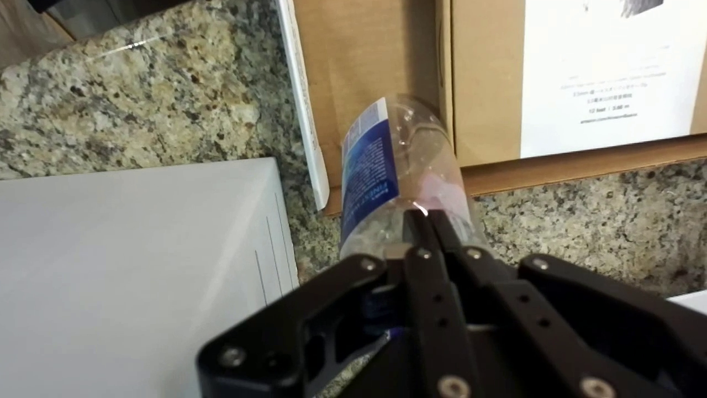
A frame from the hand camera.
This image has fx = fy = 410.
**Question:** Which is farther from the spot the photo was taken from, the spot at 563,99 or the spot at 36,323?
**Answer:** The spot at 563,99.

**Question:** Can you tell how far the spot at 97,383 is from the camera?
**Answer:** About 4.2 inches.

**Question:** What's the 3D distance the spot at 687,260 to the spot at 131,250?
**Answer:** About 18.3 inches.

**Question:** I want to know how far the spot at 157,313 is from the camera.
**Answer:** About 5.2 inches.

